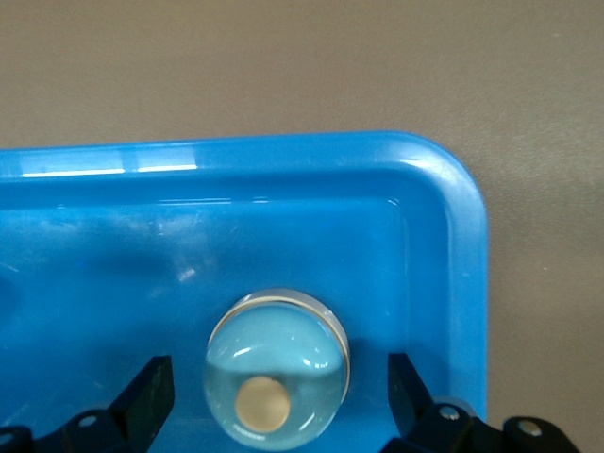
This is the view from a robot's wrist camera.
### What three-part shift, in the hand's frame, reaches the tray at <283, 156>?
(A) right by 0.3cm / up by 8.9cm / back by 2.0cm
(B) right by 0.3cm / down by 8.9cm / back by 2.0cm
A

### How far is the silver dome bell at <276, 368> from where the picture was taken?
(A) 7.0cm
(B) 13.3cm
B

